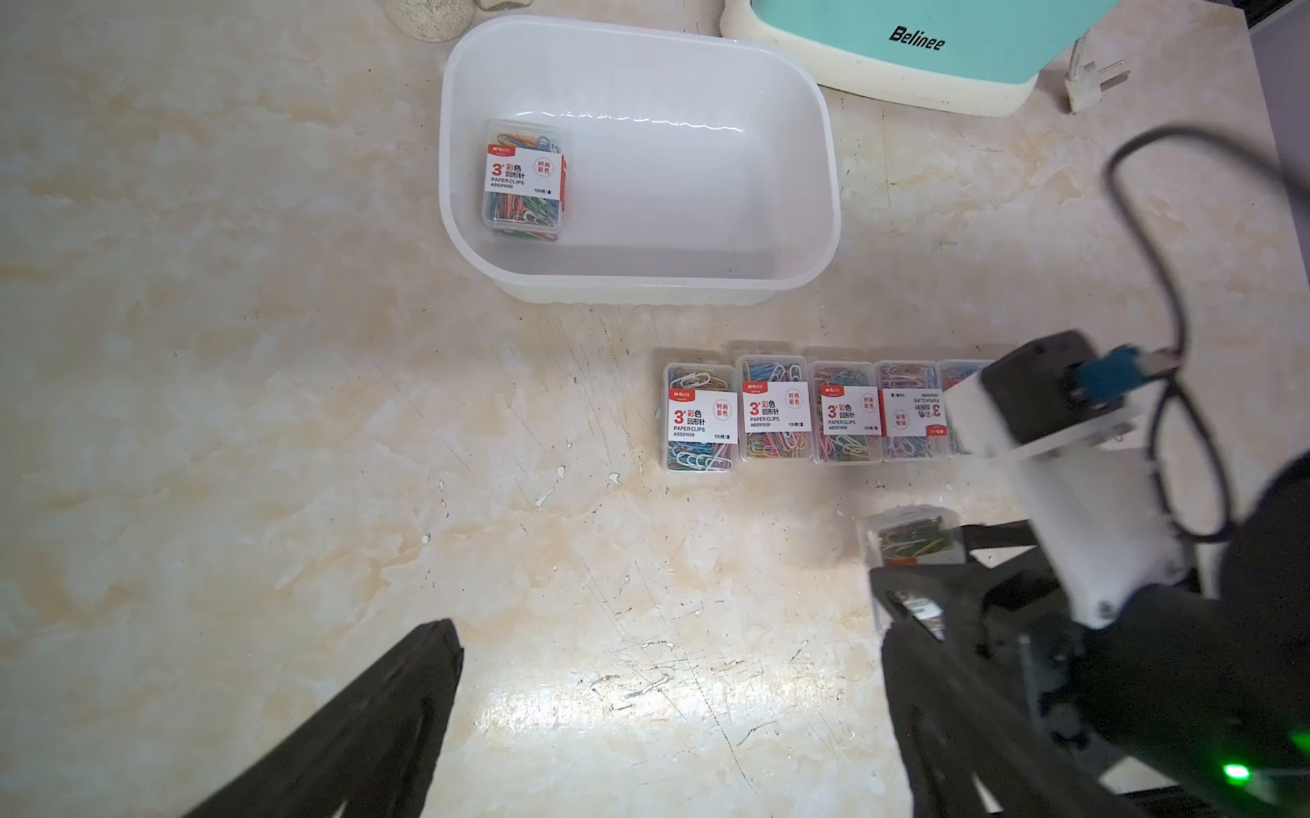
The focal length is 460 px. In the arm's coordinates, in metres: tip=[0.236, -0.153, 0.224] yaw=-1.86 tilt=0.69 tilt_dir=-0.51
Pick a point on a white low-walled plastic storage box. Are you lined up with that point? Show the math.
White low-walled plastic storage box: at (703, 214)
Spot straight below the gripper: (601, 545)
Offset right in the image ≈ 0.071 m
Offset up in the image ≈ 0.225 m
Image right, in the arm's axes = (cos(yaw), sin(yaw)) = (cos(-1.86), sin(-1.86)) = (-0.285, -0.958)
Image up, in the arm's axes = (-sin(yaw), cos(yaw)) = (0.958, -0.285)
Move = offset right × image right + offset up × image up = 0.071 × (-0.285, -0.958) + 0.225 × (0.958, -0.285) = (0.195, -0.132) m
Goal = tip + move = (0.236, -0.153) + (0.195, -0.132) = (0.431, -0.285) m
Length of the move = √(0.195² + (-0.132)²) = 0.235 m
Lined up (within 0.02 m)? 0.235 ≥ 0.02, so no
